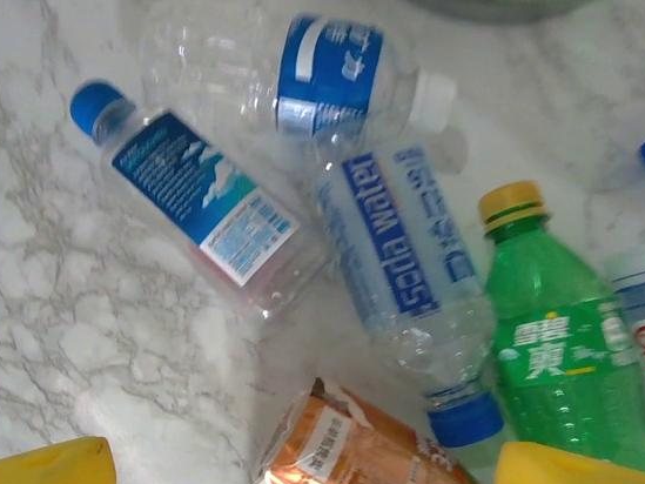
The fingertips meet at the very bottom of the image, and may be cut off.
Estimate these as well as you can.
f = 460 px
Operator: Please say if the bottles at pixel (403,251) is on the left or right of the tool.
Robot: Compared with the jaws, the bottles at pixel (403,251) is off to the right.
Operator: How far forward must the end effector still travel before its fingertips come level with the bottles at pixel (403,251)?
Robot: Measured along the approach axis, the fingertips are short of the bottles at pixel (403,251) by 0.123 metres.
